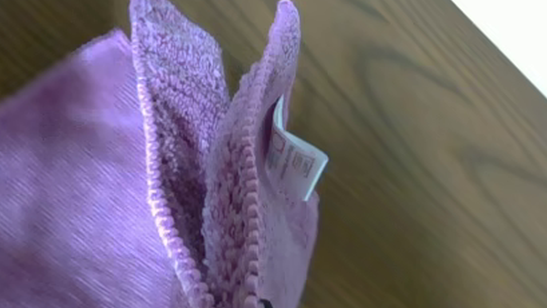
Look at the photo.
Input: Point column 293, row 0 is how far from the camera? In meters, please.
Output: 0.285 meters
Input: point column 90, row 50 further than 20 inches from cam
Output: nope
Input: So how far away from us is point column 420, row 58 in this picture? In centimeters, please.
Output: 32.2 centimeters
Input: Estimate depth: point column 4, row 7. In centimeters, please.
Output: 20.6 centimeters
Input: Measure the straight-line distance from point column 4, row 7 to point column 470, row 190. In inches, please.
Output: 12.0 inches
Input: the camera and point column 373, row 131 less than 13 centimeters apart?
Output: nope
